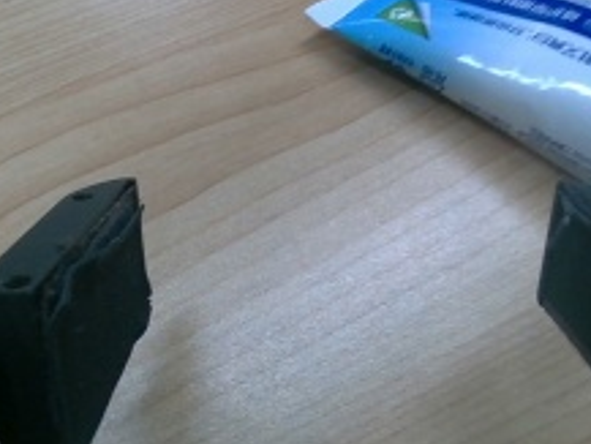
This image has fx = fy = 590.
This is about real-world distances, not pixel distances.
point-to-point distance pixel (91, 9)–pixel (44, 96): 1.2in
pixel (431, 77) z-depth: 5.8in
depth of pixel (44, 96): 6.1in
